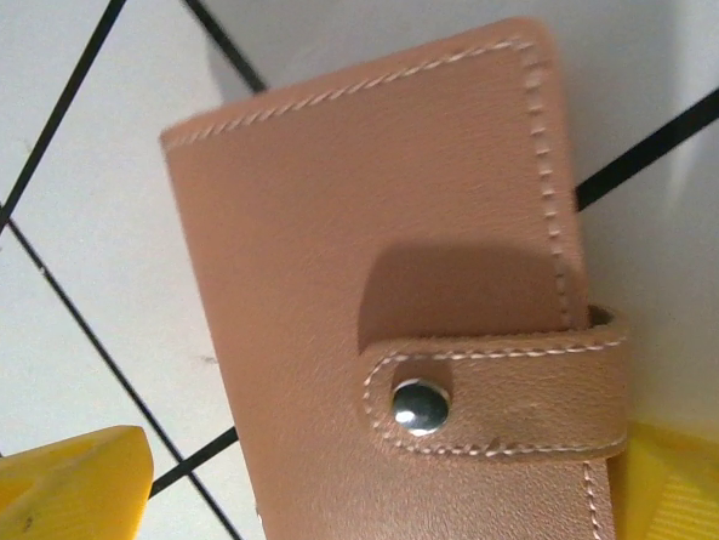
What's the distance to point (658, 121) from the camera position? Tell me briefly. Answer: Estimated at 7.6 cm.
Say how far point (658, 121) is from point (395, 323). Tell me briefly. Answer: Looks like 5.3 cm.
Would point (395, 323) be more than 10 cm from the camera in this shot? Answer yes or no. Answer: no
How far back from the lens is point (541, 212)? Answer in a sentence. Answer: Its depth is about 6.7 cm.
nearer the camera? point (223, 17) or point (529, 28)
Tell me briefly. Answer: Point (529, 28).
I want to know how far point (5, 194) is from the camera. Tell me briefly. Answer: Depth: 15.0 cm.
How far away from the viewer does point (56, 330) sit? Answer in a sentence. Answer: That's 15.8 cm.
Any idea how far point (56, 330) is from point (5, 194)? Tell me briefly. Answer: Somewhere around 4.6 cm.
